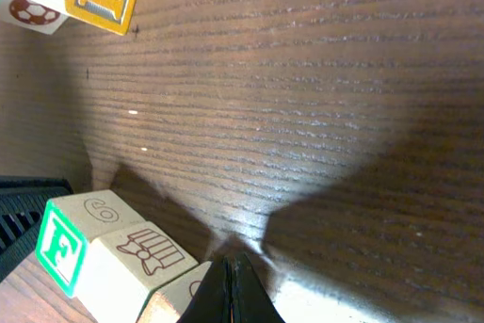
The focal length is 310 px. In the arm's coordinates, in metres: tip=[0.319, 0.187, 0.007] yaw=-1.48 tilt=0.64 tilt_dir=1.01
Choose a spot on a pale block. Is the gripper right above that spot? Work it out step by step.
Pale block: pixel (137, 259)
Going straight down, the gripper lands at: (251, 262)
Error right in the picture ≈ -0.034 m
Error up in the picture ≈ 0.001 m
Picture right, in the arm's axes = (cos(yaw), sin(yaw)) = (cos(-1.48), sin(-1.48)) = (0.091, -0.996)
Picture up, in the arm's axes = (-sin(yaw), cos(yaw)) = (0.996, 0.091)
Move = error right × picture right + error up × picture up = -0.034 × (0.091, -0.996) + 0.001 × (0.996, 0.091) = (-0.002, 0.034) m
New position = tip + move = (0.319, 0.187) + (-0.002, 0.034) = (0.317, 0.221) m
Length of the move = √((-0.002)² + 0.034²) = 0.034 m
Lined up (within 0.02 m)? 0.034 ≥ 0.02, so no
